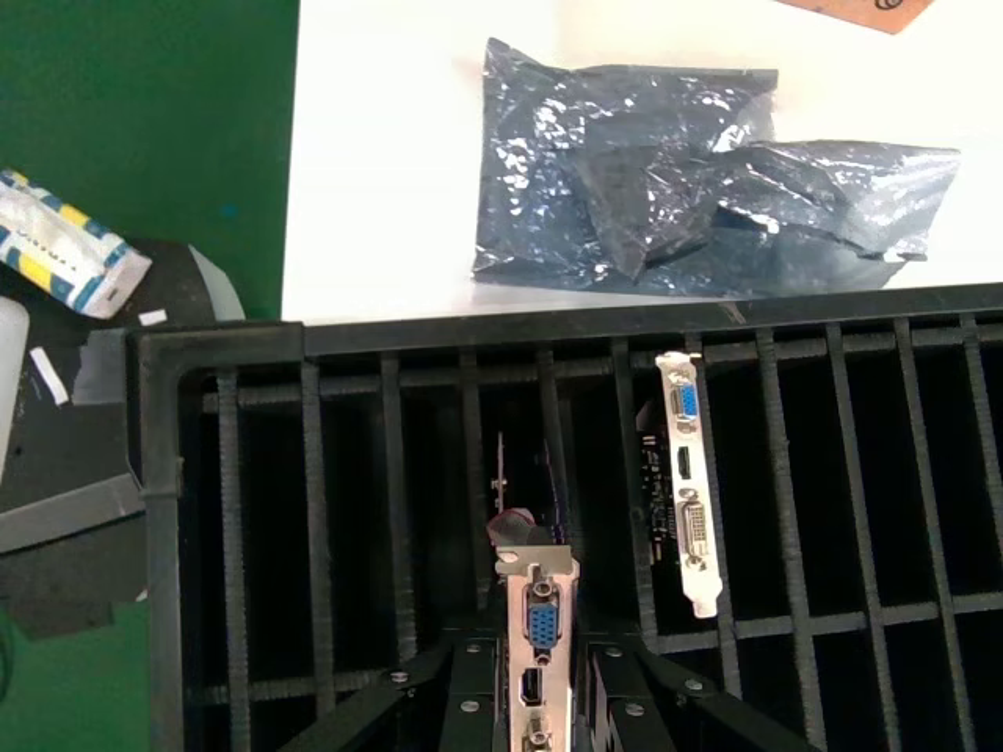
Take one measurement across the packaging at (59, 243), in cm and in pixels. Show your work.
Actual span ~ 11.2 cm
Opposite edges: (33, 283), (81, 211)
Span in the image = sqrt((81 - 33)**2 + (283 - 211)**2) = 87 px
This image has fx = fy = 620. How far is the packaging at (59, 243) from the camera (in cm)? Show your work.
Distance = focal length * actual span / span in the image = 620 * 11.2 / 87 = 79.8 cm
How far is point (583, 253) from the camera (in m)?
0.44
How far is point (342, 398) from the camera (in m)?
0.30
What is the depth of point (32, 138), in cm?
110.9
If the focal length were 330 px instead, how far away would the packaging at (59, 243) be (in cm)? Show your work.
Distance = focal length * actual span / span in the image = 330 * 11.2 / 87 = 42.5 cm
